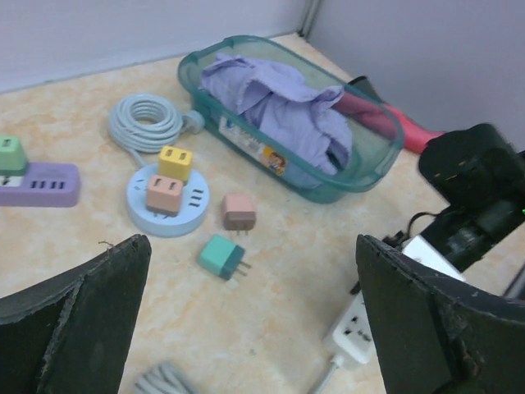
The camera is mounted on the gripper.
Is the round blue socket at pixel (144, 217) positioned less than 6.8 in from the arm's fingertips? No.
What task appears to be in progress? Handling plugs and power strips
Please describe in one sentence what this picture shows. A tabletop is seen from a gripper-mounted camera, with several coloured plugs, power strips, a coiled cable and a green basket holding crumpled fabric, while another dark gripper is visible at the right.
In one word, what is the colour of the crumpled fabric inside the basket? Lavender
